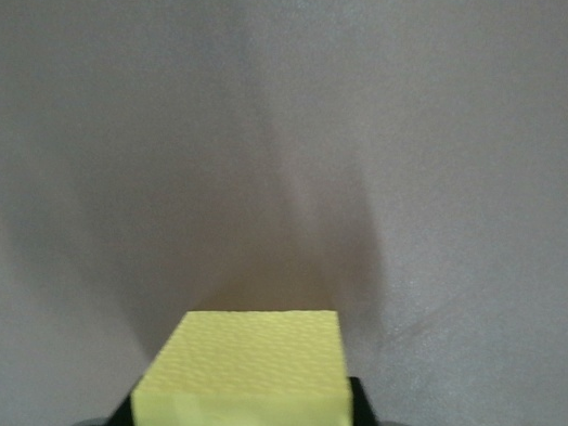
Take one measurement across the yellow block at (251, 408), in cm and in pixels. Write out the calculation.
Real size ≈ 5.9 cm
Edges: (133, 408), (350, 408)
Size in the image = 350 − 133 = 217 px
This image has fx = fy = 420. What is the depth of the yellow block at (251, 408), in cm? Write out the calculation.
Distance from the camera = focal length × real size ÷ size in the image = 420 × 5.9 ÷ 217 = 11.4 cm
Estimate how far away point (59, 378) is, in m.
0.185
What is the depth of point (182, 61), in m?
0.150
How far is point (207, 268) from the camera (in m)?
0.167
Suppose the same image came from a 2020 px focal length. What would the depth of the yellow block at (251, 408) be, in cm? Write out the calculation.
Distance from the camera = focal length × real size ÷ size in the image = 2020 × 5.9 ÷ 217 = 54.9 cm
